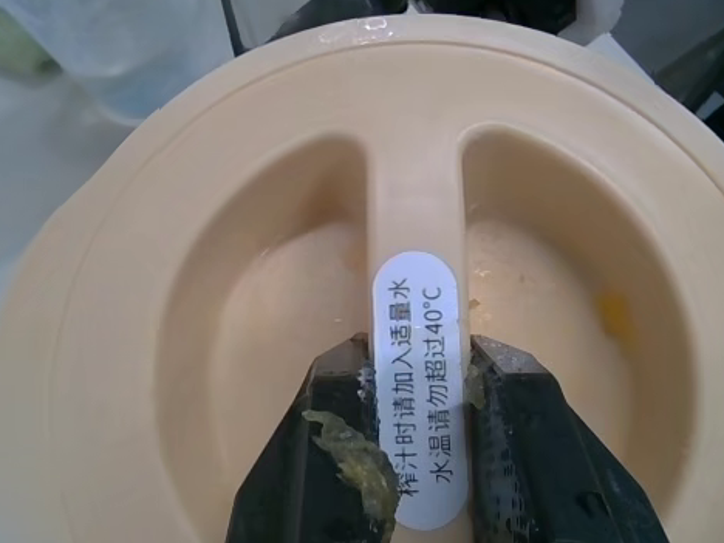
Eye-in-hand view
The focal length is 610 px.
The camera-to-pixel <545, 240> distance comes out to 12.3 cm.
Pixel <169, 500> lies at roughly 9.4 cm from the camera.
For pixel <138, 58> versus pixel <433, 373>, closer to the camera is pixel <433, 373>.
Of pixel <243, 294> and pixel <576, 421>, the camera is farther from pixel <243, 294>.
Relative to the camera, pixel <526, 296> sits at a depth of 12.1 cm.
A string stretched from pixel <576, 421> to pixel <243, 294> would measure 6.9 cm.
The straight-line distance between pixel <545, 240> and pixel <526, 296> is 1.2 cm.
